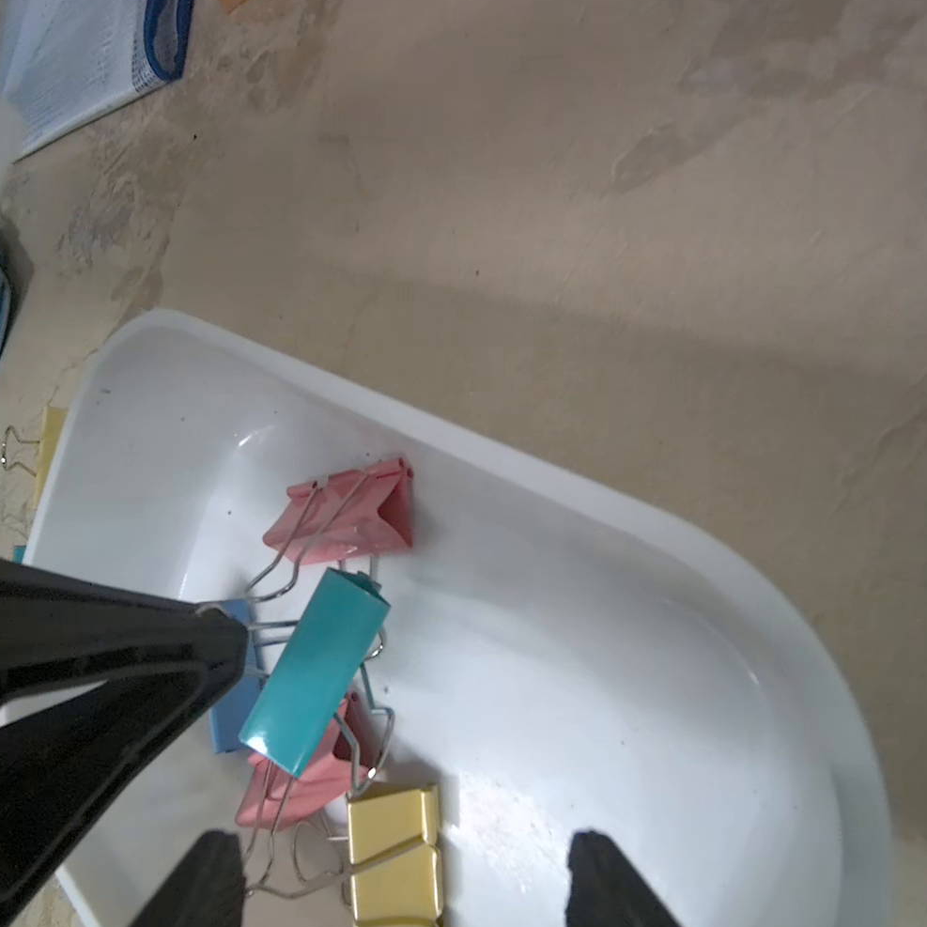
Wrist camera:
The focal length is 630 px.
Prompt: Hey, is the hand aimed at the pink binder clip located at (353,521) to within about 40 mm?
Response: yes

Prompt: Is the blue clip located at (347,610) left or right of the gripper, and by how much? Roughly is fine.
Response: From here, 16 mm to the left.

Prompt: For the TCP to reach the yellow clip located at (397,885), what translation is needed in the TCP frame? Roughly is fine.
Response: Looks like 2 mm to the left, 89 mm down and 60 mm forward.

